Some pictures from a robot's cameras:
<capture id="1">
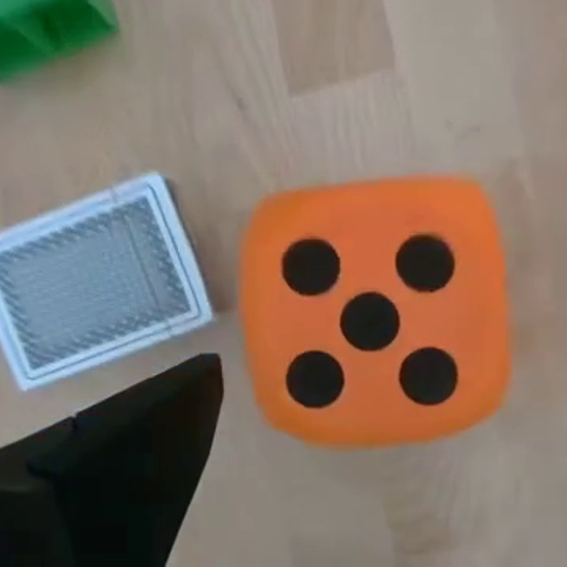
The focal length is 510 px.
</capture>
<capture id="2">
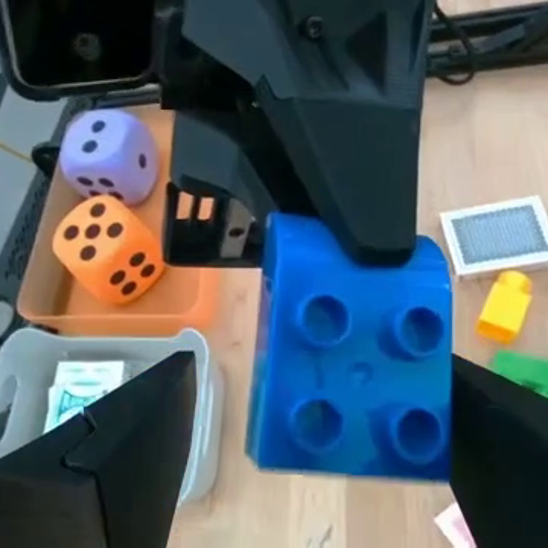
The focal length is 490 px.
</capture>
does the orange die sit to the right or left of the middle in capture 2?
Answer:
Left.
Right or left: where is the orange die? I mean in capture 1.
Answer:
Right.
